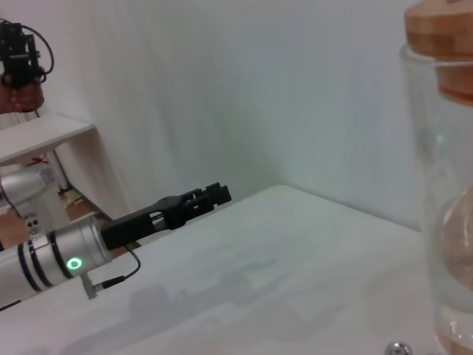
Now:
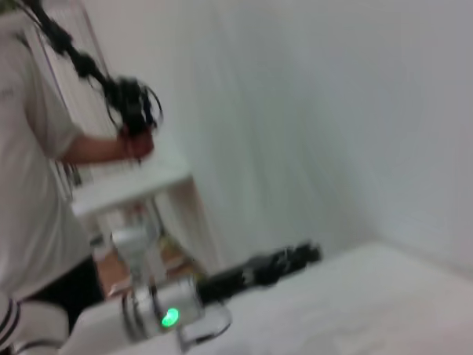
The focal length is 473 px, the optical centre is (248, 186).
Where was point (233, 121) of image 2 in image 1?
[136, 64]
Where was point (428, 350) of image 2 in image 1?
[327, 274]
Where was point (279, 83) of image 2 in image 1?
[182, 22]
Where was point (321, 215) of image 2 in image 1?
[229, 159]
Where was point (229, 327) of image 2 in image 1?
[138, 270]
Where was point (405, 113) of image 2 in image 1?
[306, 52]
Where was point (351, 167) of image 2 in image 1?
[257, 109]
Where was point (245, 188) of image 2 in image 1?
[153, 135]
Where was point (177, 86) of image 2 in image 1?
[72, 26]
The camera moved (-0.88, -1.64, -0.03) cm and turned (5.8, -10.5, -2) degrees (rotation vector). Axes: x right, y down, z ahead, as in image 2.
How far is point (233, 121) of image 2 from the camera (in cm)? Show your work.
In image 1: (136, 64)
Lens distortion: small
Without the rotation = (136, 64) rotated by (-5.8, 10.5, 2) degrees = (229, 114)
Parallax in y = 114 - 121 = -7 px, too small to triangulate
Depth by eye ≈ 136.0 cm
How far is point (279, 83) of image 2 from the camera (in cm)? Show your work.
In image 1: (182, 22)
Lens distortion: small
Without the rotation = (182, 22) rotated by (-5.8, 10.5, 2) degrees = (275, 74)
Parallax in y = 74 - 83 = -9 px, too small to triangulate
Depth by eye ≈ 104.3 cm
